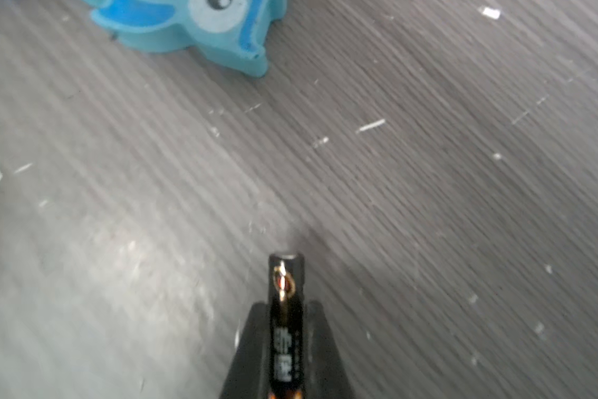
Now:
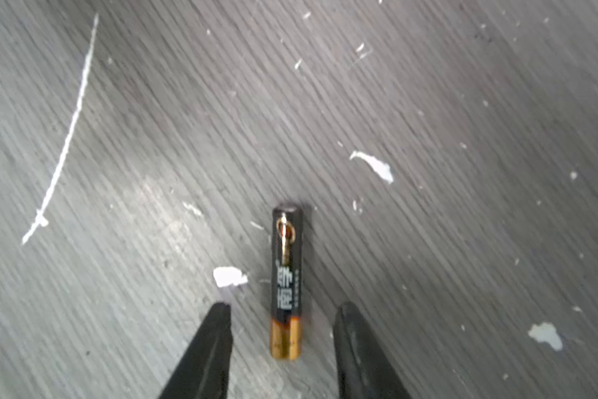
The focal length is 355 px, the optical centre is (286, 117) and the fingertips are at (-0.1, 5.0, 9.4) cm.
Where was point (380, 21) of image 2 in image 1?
[554, 294]
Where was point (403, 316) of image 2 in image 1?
out of view
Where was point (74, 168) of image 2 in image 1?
out of view
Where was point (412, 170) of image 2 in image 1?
out of view
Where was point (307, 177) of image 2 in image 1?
out of view
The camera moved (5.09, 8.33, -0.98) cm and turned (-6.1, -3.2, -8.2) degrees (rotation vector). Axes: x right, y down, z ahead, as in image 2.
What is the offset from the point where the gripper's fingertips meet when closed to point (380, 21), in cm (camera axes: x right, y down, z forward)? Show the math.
Match in image 1: (554, 294)
Lens distortion: small
Corrected for the turn = (554, 294) rotated by (6.1, 3.2, 8.2) degrees = (546, 292)
Parallax in y = 292 - 21 = 271 px
Pixels from centre = 292 - 117 = 175 px
Depth = (focal length · move down - pixels from centre · move ahead) / parallax = (355 · 8.33 - 175 · (-0.98)) / 271 = (2957.15 - (-171.5)) / 271 = 3128.65 / 271 = 11.5 cm
Right of the camera ≈ 3.1 cm
Down from the camera ≈ -2.9 cm
From the fingertips = (right, down, depth) - fingertips = (3.1, -2.9, 11.5) - (-0.1, 5.0, 9.4) = (3.2, -7.9, 2.1) cm
If I closed now, would that point be between the fingertips? no
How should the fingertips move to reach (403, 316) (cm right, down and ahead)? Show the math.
Match in image 1: out of view, so can't triangulate
Depth ≈ 11.8 cm
Right of the camera ≈ 3.9 cm
Down from the camera ≈ 6.2 cm
From the fingertips = (right, down, depth) - fingertips = (3.9, 6.2, 11.8) - (-0.1, 5.0, 9.4) = (4.0, 1.2, 2.4) cm
If I closed now, would that point be between the fingertips? no
